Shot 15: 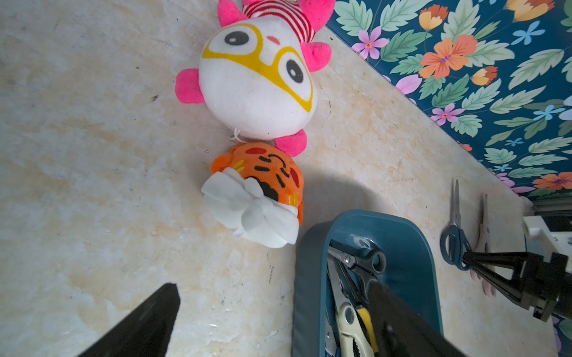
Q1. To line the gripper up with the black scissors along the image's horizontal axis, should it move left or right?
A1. right

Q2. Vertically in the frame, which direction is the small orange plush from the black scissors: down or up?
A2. up

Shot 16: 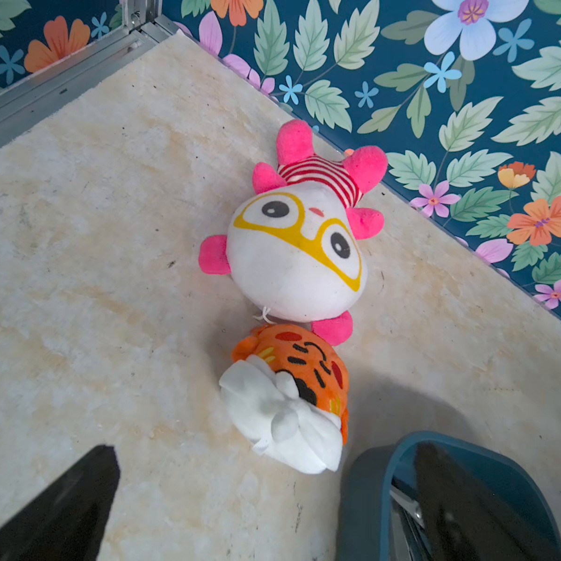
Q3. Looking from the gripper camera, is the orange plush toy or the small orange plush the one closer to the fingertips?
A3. the orange plush toy

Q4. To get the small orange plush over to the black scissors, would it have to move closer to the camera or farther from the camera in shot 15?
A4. farther

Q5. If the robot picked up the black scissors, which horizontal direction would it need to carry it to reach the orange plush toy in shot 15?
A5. left

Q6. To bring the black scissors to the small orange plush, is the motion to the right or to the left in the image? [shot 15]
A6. left

